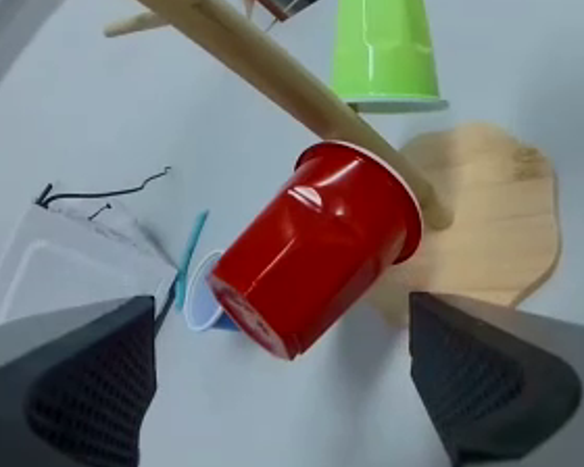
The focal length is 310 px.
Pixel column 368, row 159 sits 5.0 inches from the camera.
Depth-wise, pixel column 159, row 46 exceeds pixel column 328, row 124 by 29.5 inches.
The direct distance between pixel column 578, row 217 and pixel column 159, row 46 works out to 44.3 inches.
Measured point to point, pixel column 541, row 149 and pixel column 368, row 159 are 5.7 inches apart.
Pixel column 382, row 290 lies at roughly 9.1 inches from the camera.
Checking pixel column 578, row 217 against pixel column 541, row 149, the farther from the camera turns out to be pixel column 541, row 149.
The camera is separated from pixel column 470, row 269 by 7.3 inches.
